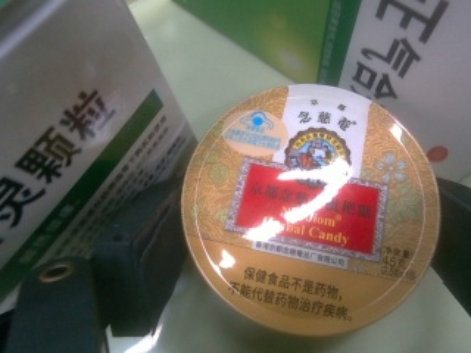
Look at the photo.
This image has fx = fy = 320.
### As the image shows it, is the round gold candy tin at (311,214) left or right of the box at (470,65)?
Left.

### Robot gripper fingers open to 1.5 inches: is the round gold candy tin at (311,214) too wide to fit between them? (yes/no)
Yes.

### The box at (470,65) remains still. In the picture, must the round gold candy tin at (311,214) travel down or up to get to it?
Up.

